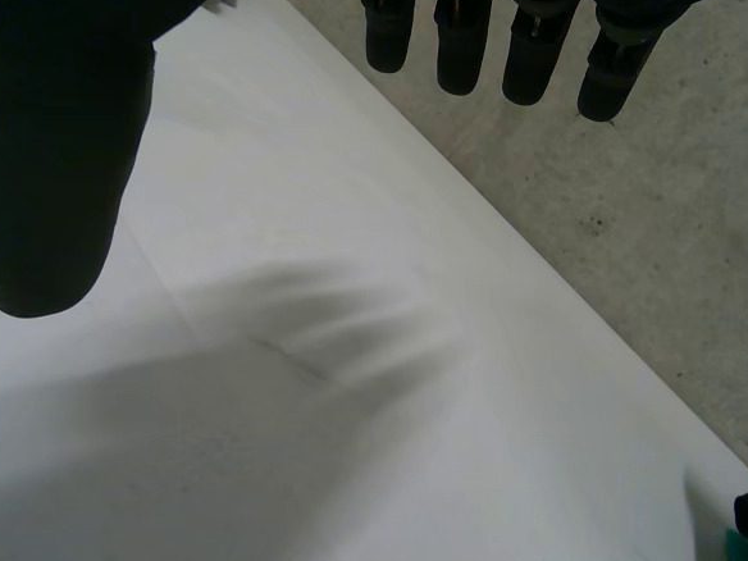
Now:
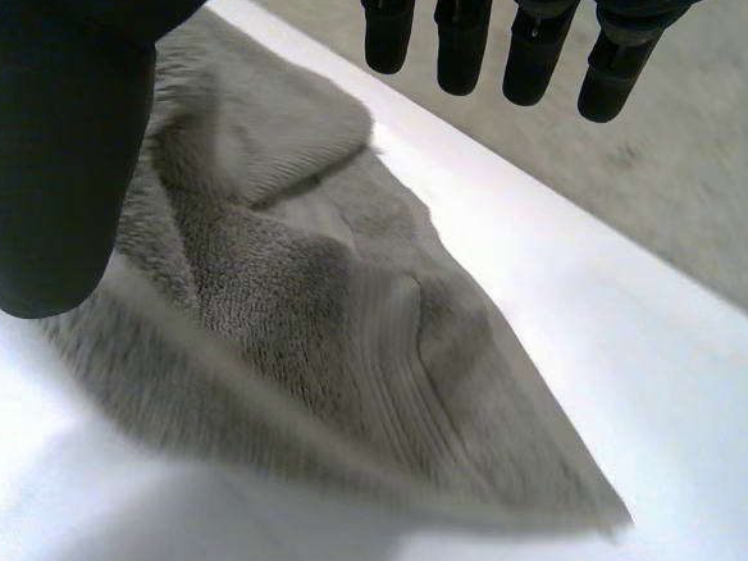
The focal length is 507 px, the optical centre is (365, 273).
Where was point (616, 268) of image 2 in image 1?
[562, 314]
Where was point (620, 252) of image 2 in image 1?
[571, 306]
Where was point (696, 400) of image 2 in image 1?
[596, 425]
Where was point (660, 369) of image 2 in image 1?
[571, 393]
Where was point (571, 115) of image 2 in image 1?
[555, 178]
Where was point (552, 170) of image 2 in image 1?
[529, 223]
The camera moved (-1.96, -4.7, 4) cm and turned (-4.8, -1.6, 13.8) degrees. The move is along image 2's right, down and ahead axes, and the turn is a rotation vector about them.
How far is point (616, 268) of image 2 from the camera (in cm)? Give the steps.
Match in image 1: (562, 314)
Lens distortion: small
Corrected for the turn = (562, 314) rotated by (4.8, 1.6, -13.8) degrees = (578, 222)
Disparity in y = 222 - 268 = -46 px
Pixels from centre = 222 - 273 = -51 px
Depth = (focal length * move down - pixels from centre * move ahead) / disparity = (507 * (-4.7) - (-51) * 4) / (-46) = (-2382.9 - (-204)) / (-46) = -2178.9 / (-46) = 47.4 cm
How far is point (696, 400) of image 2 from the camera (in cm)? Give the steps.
Match in image 1: (596, 425)
Lens distortion: small
Corrected for the turn = (596, 425) rotated by (4.8, 1.6, -13.8) degrees = (634, 321)
Disparity in y = 321 - 400 = -79 px
Pixels from centre = 321 - 273 = 48 px
Depth = (focal length * move down - pixels from centre * move ahead) / disparity = (507 * (-4.7) - 48 * 4) / (-79) = (-2382.9 - 192) / (-79) = -2574.9 / (-79) = 32.6 cm
